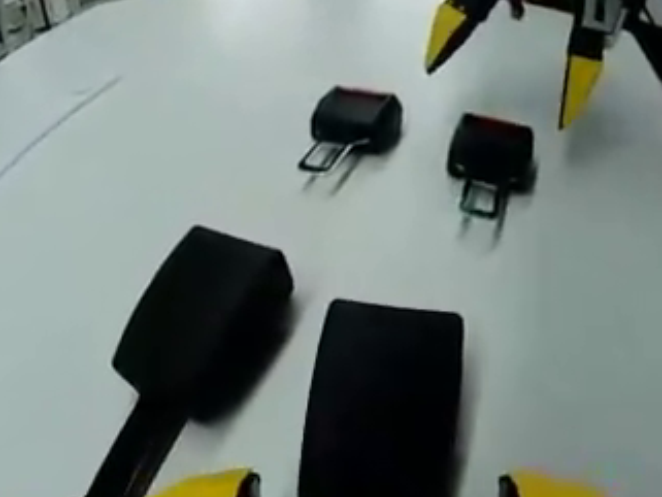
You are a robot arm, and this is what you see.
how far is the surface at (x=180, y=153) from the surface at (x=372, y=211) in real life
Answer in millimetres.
approx. 147 millimetres
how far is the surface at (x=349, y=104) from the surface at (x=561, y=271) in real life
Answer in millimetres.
approx. 165 millimetres
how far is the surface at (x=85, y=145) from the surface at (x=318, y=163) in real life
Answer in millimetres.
approx. 208 millimetres
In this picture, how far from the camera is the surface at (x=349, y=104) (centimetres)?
approx. 27.1 centimetres
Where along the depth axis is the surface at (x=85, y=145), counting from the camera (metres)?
approx. 0.317 metres
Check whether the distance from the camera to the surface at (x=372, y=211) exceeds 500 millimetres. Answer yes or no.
no
